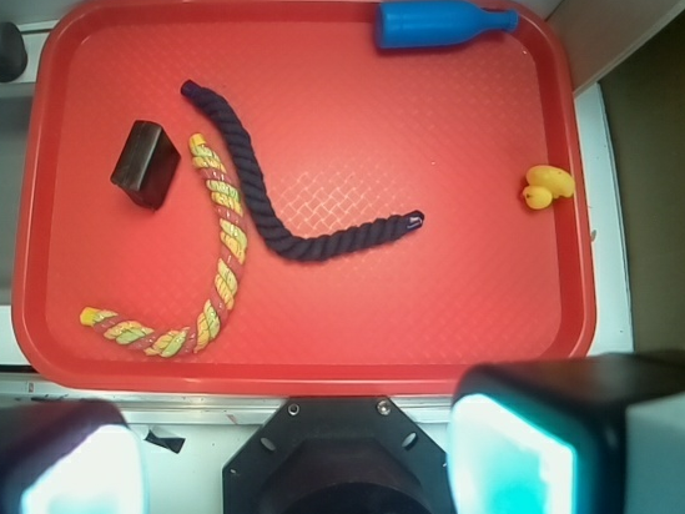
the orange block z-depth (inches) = not in frame
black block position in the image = (146, 164)
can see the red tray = yes
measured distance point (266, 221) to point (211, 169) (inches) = 2.2
